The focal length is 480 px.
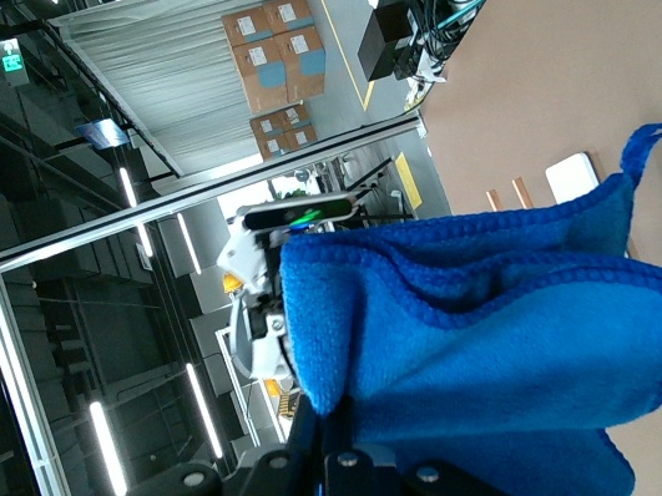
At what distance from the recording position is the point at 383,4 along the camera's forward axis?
1209 mm

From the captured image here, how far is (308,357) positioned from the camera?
14.3cm

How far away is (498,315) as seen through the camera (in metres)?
0.14

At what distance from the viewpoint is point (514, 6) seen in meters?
0.77

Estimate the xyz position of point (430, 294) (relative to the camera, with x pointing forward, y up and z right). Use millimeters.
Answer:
(142, -14, 30)

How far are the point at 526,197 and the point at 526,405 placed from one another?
2.735ft

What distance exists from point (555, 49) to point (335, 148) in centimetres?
78.0

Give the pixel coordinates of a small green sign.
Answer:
[10, 60]

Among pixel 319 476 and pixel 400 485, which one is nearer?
pixel 400 485

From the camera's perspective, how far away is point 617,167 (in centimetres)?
66.1

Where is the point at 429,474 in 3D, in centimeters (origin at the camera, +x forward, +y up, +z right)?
(10.7, -5.1, 2.2)

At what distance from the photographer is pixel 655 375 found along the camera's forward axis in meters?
0.15

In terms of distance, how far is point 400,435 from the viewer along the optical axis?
147 mm

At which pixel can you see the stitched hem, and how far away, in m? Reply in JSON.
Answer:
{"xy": [555, 277], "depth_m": 0.139}

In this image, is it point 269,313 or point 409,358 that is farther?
point 269,313

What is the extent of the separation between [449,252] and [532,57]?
2.482ft

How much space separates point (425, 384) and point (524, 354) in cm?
3.2

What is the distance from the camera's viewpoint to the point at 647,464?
80.8cm
